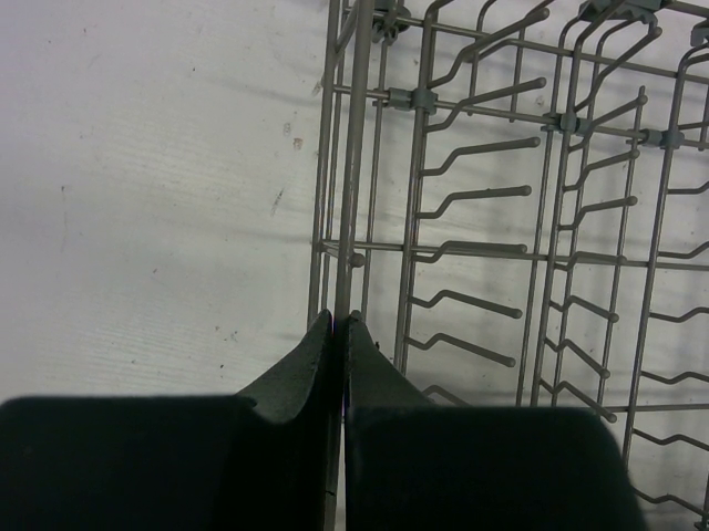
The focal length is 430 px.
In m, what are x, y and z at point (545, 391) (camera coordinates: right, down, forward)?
(0.130, 0.083, 0.320)

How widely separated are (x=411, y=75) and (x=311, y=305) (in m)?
0.162

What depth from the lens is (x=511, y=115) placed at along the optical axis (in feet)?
0.924

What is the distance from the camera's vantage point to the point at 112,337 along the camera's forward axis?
0.273 metres

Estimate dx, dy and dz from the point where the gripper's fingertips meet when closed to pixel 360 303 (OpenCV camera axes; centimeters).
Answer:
(0.5, -0.6, 14.5)

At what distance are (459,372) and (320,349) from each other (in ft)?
0.710

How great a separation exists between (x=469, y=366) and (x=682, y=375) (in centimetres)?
17.7

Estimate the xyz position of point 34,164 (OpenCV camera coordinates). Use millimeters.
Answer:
(-195, -66, 258)

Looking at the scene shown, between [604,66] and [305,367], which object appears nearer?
[305,367]

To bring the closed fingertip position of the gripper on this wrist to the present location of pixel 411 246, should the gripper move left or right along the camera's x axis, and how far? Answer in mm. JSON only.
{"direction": "right", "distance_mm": 37}

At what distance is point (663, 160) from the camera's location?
0.322 m

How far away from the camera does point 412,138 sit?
10.60 inches

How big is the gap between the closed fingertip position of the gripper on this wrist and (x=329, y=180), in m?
0.156

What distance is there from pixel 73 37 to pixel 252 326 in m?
0.201

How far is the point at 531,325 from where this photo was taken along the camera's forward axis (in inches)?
12.42

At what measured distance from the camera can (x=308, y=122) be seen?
0.285 metres

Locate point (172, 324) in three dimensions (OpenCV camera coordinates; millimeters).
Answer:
(-122, 31, 279)

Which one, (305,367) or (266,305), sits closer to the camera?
(305,367)

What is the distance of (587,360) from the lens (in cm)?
31.3

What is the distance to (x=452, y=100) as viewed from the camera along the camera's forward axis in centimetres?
28.4

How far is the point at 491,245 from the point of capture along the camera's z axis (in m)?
0.301

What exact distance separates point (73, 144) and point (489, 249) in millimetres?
268

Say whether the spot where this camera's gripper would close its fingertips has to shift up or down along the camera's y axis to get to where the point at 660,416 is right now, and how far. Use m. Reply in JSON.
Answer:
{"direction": "down", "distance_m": 0.085}

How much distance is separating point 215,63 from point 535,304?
0.873 feet
